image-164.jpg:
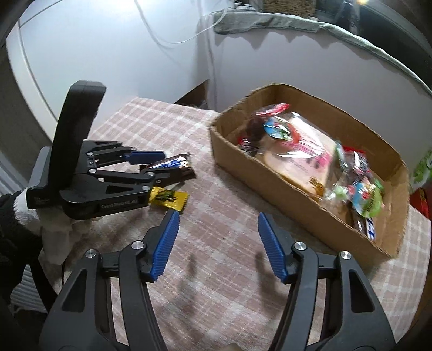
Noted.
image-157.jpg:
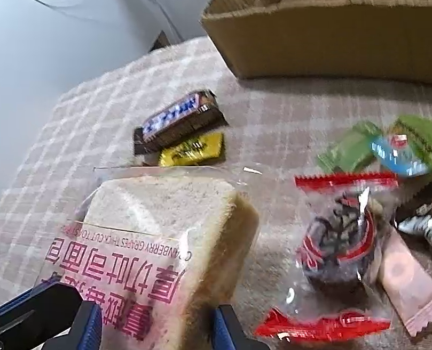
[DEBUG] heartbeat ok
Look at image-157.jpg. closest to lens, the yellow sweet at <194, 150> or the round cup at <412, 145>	round cup
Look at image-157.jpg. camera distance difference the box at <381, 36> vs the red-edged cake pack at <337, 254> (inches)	2.0
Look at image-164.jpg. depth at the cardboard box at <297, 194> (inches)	5.0
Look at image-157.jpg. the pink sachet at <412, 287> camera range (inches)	4.6
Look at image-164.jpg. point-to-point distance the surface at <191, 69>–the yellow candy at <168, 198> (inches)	23.3
